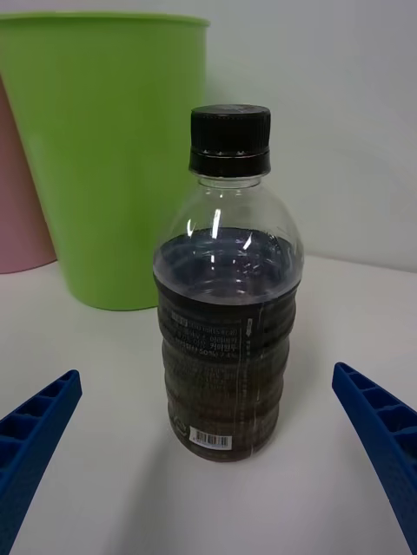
Tell me which of the PET bottle at pixel <228, 295> and pixel <51, 102> is more distant from the lens.
=> Pixel <51, 102>.
what is distance of the lime green bin at pixel <109, 156> to the camera
=> 23.6 centimeters.
Based on this photo, what's the distance between the lime green bin at pixel <109, 156> and the PET bottle at pixel <228, 295>?
=> 15.8 centimeters.
Along the viewing direction, how far away is pixel <155, 323>?
=> 30.0 centimeters.
Tell me how far into the scene pixel <175, 84> sits, measured from the camera.
=> 22.9 centimeters.
Distance of pixel <278, 348> from the lens?
=> 15.8 centimeters.
Let me know the depth of pixel <342, 478>.
=> 18.8 centimeters.
